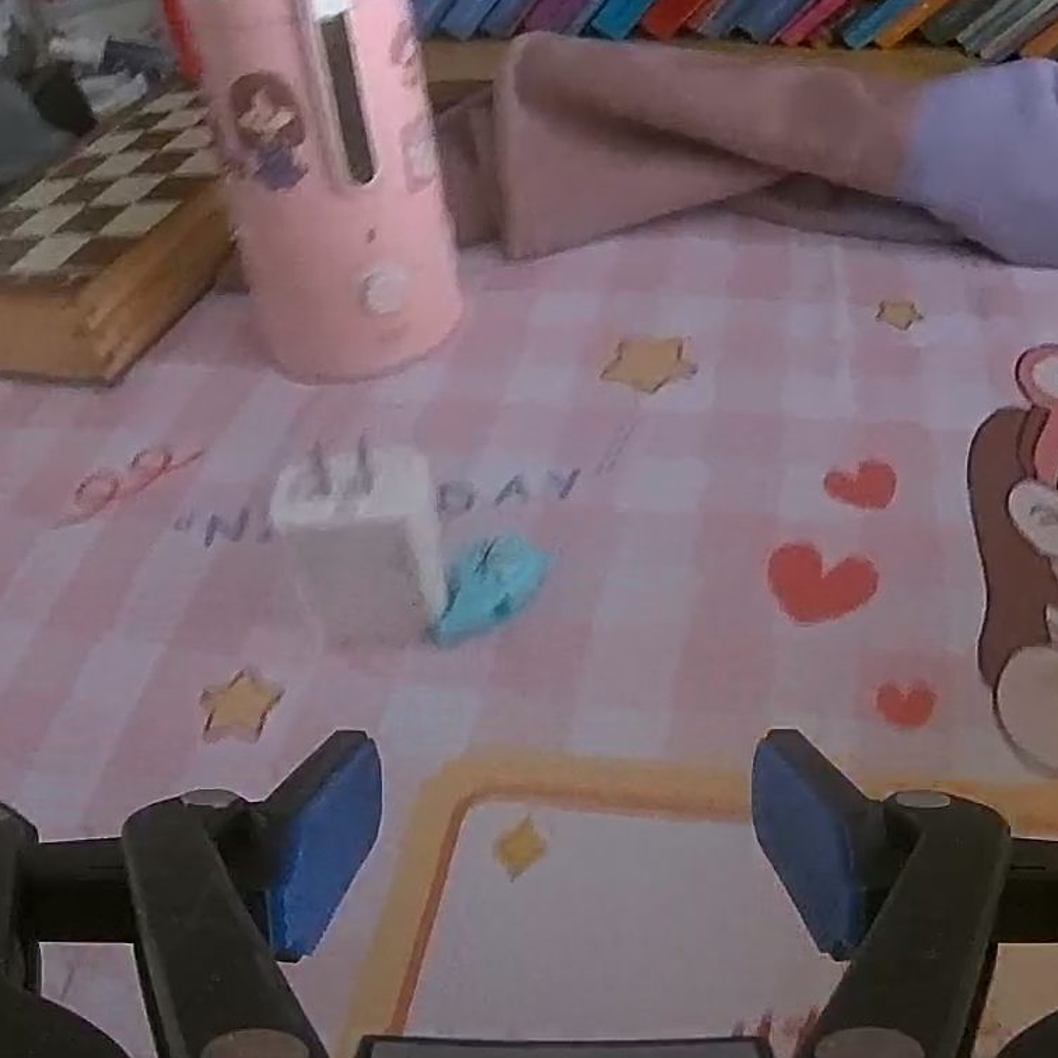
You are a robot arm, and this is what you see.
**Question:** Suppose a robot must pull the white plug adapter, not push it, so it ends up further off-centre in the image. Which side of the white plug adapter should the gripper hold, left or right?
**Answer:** left

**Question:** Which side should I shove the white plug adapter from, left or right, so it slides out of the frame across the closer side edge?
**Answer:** right

